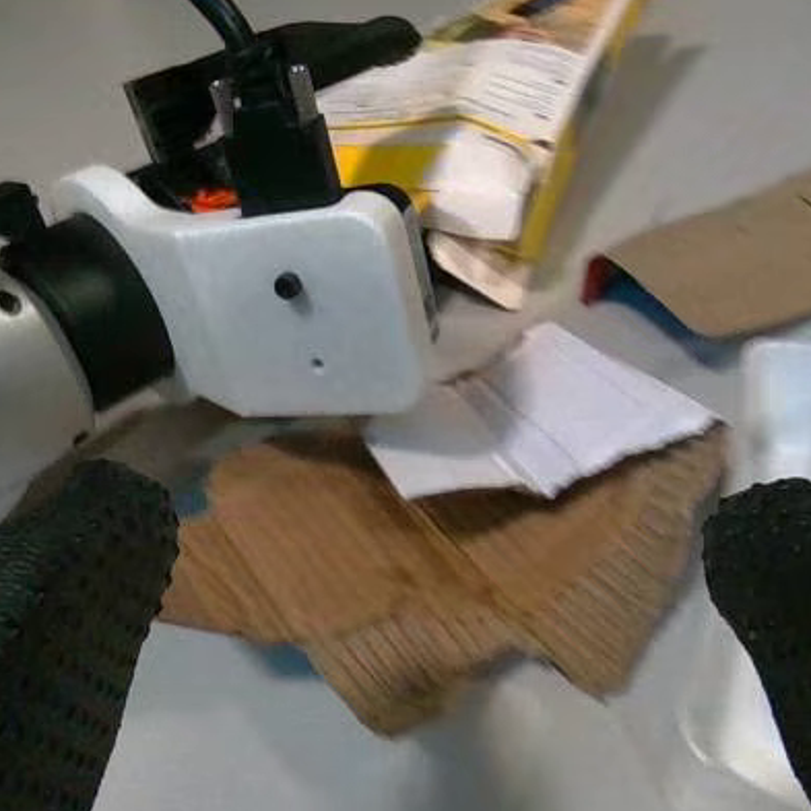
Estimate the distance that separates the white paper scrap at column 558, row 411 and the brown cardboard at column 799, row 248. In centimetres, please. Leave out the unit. 10.7
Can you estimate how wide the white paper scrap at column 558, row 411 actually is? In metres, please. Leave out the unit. 0.060
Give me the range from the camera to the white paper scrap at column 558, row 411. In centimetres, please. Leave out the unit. 19.4
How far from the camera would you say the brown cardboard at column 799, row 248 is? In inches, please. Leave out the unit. 9.6
